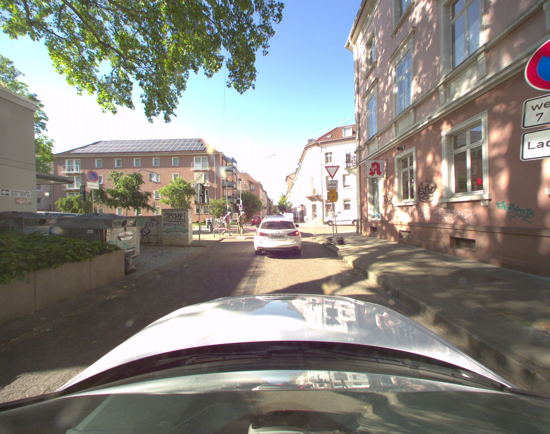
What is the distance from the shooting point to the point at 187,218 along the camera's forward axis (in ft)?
35.2

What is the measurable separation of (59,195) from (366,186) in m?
48.8

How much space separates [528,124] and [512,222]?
325cm

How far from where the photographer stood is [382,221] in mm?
9834

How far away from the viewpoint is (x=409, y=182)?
8154 millimetres

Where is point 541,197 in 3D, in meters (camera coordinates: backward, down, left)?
(-3.94, -0.35, -5.03)

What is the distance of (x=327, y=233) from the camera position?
1584 centimetres

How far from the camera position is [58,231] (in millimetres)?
5546

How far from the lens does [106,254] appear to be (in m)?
4.88

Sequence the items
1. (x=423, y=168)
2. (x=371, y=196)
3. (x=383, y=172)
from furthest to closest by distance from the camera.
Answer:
(x=371, y=196) → (x=383, y=172) → (x=423, y=168)

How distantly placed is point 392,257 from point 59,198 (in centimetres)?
5060

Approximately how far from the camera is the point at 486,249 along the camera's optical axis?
16.2 ft

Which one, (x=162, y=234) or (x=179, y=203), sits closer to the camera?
(x=162, y=234)

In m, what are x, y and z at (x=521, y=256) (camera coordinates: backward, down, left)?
(-4.24, 0.82, -4.99)

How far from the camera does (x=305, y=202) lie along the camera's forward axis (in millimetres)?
38890

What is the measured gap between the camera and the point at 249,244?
10794 mm

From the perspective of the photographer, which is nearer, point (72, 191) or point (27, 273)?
point (27, 273)

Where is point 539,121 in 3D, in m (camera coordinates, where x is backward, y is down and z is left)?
(-2.30, -1.04, -2.91)

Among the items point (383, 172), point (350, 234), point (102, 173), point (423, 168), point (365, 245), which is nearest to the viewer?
point (423, 168)

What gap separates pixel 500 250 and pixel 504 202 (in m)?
1.06

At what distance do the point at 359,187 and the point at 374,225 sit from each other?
9.31ft

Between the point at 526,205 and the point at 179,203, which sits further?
the point at 179,203

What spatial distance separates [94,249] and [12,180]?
33.1ft
